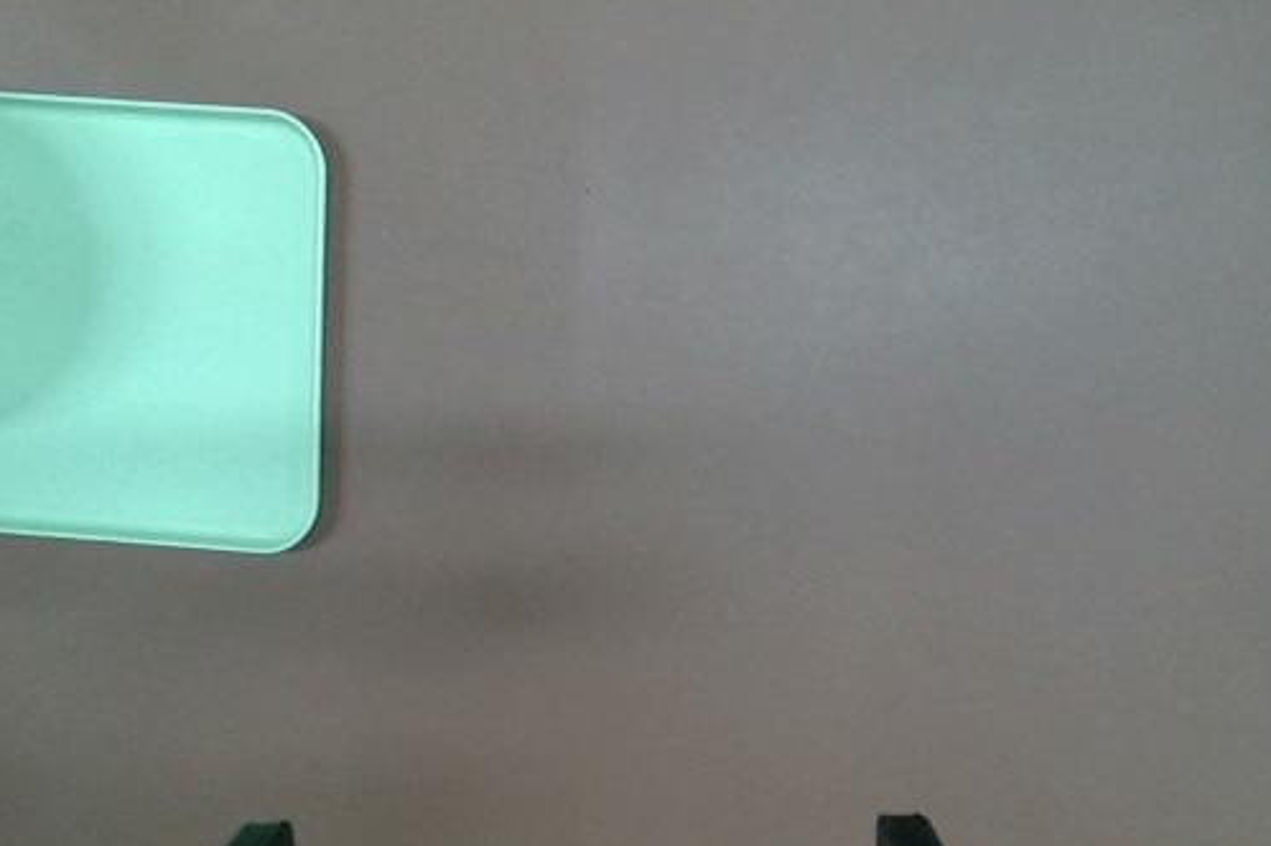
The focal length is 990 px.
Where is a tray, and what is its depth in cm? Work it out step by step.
Location: (82, 352)
Edge pixels: (59, 536), (88, 101)
Size in the image = √((88 - 59)² + (536 - 101)²) = 436 px
Physical size ≈ 26.7 cm
Distance from the camera = focal length × physical size / size in the image = 990 × 26.7 / 436 = 60.6 cm
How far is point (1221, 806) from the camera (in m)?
0.62
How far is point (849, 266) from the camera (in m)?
0.58
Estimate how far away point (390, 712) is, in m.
0.63
